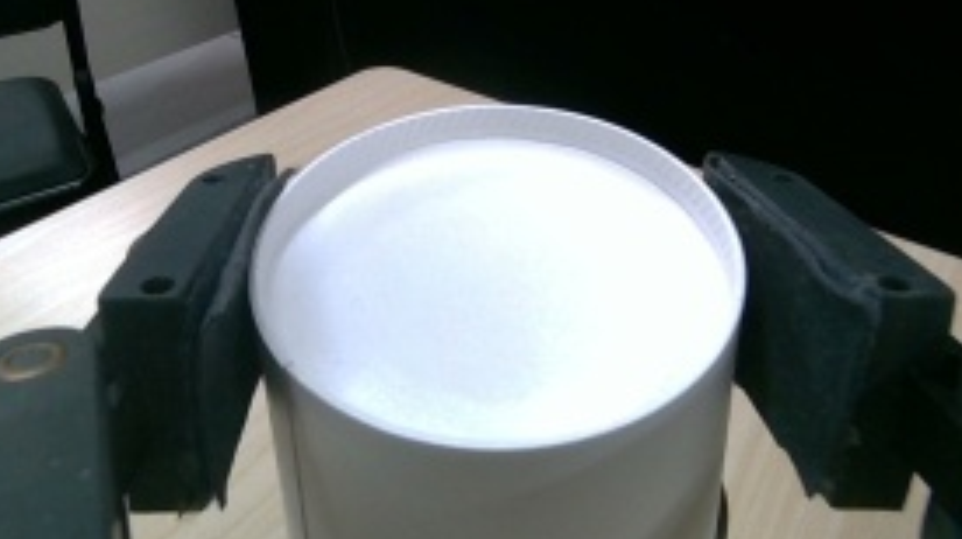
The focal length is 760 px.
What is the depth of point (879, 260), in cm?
7.4
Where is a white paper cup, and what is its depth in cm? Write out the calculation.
Location: (498, 306)
Edges: (264, 342), (732, 342)
Size in the image = 732 - 264 = 468 px
Actual size ≈ 4.7 cm
Distance from the camera = focal length * actual size / size in the image = 760 * 4.7 / 468 = 7.6 cm
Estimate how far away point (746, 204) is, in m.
0.090
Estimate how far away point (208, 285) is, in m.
0.076
